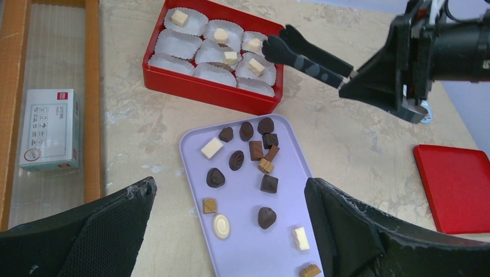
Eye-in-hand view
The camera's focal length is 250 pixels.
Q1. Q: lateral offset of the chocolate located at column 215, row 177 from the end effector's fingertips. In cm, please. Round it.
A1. left by 5 cm

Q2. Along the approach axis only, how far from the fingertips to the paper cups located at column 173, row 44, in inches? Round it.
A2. around 15 in

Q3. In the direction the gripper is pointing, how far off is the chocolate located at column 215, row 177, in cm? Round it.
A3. around 15 cm

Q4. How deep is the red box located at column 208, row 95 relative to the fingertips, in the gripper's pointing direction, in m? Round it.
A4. around 0.28 m

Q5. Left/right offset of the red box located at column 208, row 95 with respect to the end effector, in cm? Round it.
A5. left by 7 cm

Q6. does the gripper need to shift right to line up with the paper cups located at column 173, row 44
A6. no

